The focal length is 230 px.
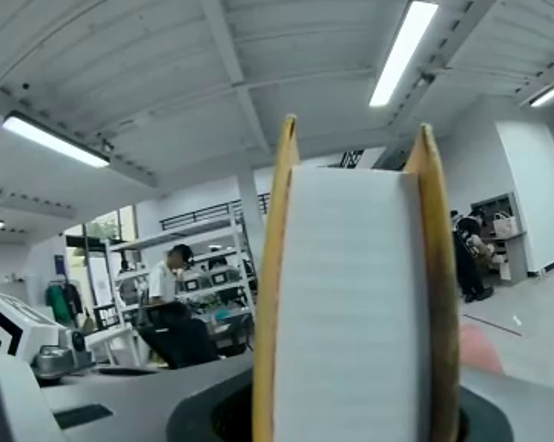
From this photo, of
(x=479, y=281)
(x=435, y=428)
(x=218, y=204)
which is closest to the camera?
(x=435, y=428)

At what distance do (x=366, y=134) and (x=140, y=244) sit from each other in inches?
141.98

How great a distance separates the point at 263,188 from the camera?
516.6 cm

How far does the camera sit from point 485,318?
166.6 centimetres

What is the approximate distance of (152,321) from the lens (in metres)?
1.397

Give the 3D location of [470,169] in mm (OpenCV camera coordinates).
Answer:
(3060, -903, 2856)

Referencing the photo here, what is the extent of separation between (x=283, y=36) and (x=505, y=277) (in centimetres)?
388.7

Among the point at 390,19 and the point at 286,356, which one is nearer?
the point at 286,356

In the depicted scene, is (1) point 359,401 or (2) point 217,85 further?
(2) point 217,85

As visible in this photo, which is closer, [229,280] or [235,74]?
[235,74]

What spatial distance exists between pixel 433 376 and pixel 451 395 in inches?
0.42

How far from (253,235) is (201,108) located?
181.4cm

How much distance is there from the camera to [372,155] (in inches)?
166.11

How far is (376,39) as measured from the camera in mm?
1639

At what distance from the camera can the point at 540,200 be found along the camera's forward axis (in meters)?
1.926

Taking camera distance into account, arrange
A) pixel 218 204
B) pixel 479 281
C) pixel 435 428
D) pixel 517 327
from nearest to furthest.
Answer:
pixel 435 428
pixel 517 327
pixel 479 281
pixel 218 204

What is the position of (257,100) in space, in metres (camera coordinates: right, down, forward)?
(-0.256, -1.279, 2.395)

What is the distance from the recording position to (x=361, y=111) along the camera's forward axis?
110.07 inches

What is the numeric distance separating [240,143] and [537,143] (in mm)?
4541

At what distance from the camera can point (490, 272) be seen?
103.17 inches

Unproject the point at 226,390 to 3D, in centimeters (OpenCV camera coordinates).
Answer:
(-2.0, 5.5, 6.8)

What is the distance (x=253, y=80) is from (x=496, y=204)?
357.7cm

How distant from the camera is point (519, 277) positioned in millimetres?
1989
